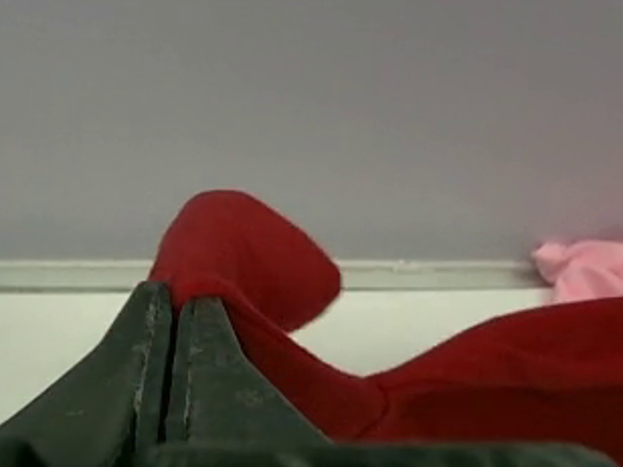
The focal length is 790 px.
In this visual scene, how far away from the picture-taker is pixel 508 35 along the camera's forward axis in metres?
0.602

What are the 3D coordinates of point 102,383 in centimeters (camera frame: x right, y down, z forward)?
(-2.5, 1.8, 9.3)

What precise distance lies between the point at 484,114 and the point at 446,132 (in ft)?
0.113

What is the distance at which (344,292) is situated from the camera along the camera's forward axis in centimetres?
79.1

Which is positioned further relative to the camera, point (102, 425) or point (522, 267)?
point (522, 267)

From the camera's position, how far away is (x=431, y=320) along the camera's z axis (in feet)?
2.578

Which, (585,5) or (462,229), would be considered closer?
(585,5)

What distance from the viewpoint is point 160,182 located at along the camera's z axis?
69.1cm

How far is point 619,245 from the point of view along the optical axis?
824 mm

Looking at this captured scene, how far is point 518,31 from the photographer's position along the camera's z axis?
60.2 cm

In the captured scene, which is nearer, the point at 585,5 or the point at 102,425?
the point at 102,425

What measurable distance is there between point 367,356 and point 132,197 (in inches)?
10.32

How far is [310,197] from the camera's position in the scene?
0.731 m

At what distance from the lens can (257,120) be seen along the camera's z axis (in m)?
0.644

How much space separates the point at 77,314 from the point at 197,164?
0.620 ft

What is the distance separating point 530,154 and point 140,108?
1.124 feet

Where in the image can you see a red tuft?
(241,257)

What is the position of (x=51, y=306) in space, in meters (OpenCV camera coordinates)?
(-0.247, 0.069, 0.730)
